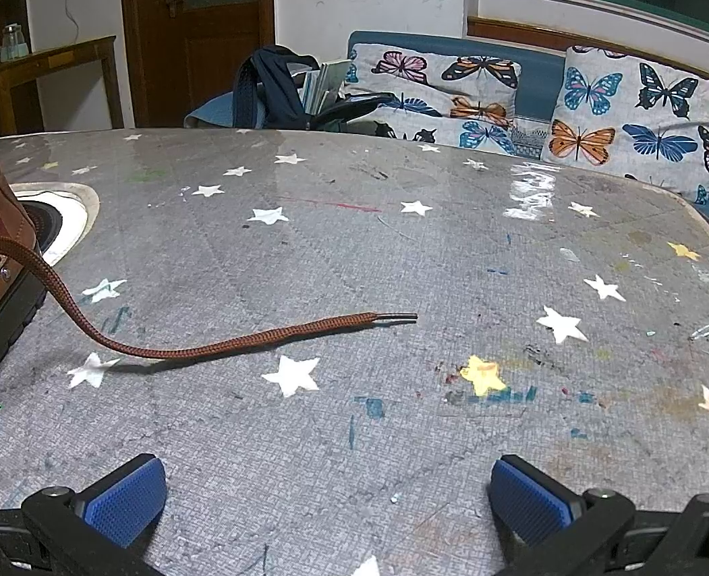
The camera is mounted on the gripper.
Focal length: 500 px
**Between the spot at pixel 587,562 and the spot at pixel 235,119, which is at greater depth?**
the spot at pixel 235,119

**The spot at pixel 620,361 and the spot at pixel 234,262: which of them is farther from the lens?**
the spot at pixel 234,262

**What's the z-distance of the spot at pixel 100,243 from the camera?**
about 0.295 m

**Farther one, the spot at pixel 173,158 or the spot at pixel 21,405?**
the spot at pixel 173,158

**The spot at pixel 21,405 from the spot at pixel 235,119, distance?**
about 1.222 m

